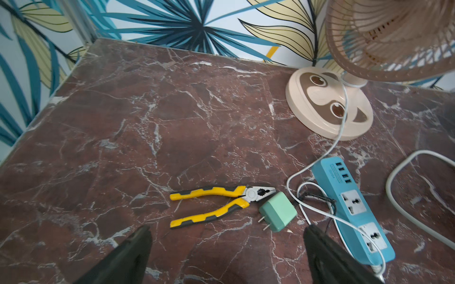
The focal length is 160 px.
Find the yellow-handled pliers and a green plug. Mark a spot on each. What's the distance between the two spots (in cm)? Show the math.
Yellow-handled pliers: pixel (253, 193), depth ~ 26.9 cm
Green plug: pixel (278, 212), depth ~ 24.9 cm
Offset across the image ~ 4.2 cm
Depth offset = 26.9 - 24.9 = 2.0 cm
Distance = sqrt(offset across the image**2 + depth offset**2) = sqrt(4.2**2 + 2.0**2) = 4.7 cm
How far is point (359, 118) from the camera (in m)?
0.377
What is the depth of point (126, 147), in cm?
29.4
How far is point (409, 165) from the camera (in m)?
0.360
